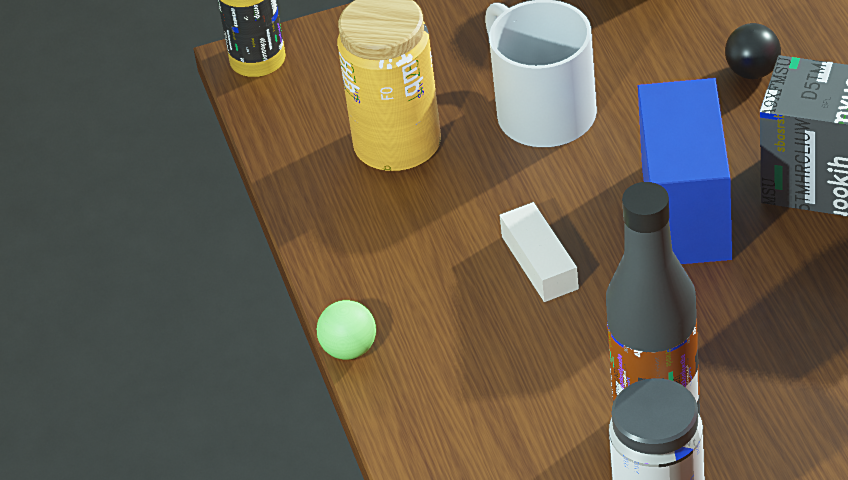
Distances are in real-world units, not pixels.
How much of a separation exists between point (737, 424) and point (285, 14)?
1412 millimetres

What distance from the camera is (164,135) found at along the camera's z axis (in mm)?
3204

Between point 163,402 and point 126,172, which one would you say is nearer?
point 163,402

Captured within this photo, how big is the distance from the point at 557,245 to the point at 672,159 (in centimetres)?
11.0

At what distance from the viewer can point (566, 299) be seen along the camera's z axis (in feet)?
6.956

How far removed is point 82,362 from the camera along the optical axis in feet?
9.775

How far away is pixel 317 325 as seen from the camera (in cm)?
208.6

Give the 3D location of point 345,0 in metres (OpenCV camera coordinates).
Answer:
(-0.091, -0.276, 3.333)

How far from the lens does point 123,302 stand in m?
3.033

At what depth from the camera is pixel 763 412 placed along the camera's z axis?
6.655 ft

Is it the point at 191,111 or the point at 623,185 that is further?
the point at 191,111

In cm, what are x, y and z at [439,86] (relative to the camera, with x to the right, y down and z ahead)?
(1.2, -12.2, 229.1)

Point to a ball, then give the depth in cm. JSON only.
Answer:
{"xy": [346, 330], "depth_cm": 206.9}

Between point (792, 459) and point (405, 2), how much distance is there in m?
0.457

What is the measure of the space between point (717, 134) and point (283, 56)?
15.88 inches

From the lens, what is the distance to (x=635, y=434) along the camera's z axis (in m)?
1.891

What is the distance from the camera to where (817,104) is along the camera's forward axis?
6.887 feet

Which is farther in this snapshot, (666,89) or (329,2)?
(329,2)
